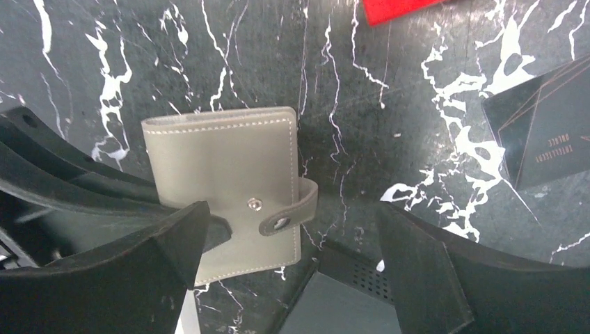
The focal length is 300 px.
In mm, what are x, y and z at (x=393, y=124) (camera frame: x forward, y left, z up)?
(157, -51, 24)

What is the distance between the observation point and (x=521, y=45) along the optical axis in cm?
13.0

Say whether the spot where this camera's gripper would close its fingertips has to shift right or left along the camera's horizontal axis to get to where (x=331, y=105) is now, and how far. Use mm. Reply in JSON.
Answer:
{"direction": "right", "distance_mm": 21}

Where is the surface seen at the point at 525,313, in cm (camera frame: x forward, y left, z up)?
(5.5, -4.3, -2.7)

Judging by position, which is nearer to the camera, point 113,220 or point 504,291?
point 504,291

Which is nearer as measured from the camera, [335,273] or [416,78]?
[416,78]

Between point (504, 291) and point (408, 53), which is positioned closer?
point (504, 291)

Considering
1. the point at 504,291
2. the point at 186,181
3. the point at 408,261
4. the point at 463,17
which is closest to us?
the point at 504,291

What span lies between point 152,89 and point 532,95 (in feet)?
0.66

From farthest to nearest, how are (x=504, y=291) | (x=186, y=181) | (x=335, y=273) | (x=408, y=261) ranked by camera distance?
1. (x=335, y=273)
2. (x=186, y=181)
3. (x=408, y=261)
4. (x=504, y=291)

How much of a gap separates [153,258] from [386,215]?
0.09 metres

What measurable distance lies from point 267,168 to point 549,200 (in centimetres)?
14.7

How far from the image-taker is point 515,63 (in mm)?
133

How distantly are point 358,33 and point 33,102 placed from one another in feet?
0.73

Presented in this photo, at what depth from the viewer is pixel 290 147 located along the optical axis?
158mm

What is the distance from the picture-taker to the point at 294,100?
6.44 inches

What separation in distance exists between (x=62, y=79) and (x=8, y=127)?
0.239 ft

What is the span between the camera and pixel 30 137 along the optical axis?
0.462 ft

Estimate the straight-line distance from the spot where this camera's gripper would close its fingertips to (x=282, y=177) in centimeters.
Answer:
2.3

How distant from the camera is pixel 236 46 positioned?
15.9 centimetres

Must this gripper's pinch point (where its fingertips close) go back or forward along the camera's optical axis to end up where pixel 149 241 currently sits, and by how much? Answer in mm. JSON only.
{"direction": "back", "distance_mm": 58}

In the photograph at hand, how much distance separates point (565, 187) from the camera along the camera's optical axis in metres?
0.15

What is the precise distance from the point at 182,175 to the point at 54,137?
0.235 feet

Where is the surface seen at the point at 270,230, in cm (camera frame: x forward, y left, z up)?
(17.0, 1.4, -3.4)

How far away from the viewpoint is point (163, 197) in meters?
0.16

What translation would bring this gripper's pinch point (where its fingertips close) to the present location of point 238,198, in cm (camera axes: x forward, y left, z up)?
(1.8, 3.0, 0.3)

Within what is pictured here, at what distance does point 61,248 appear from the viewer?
140 mm
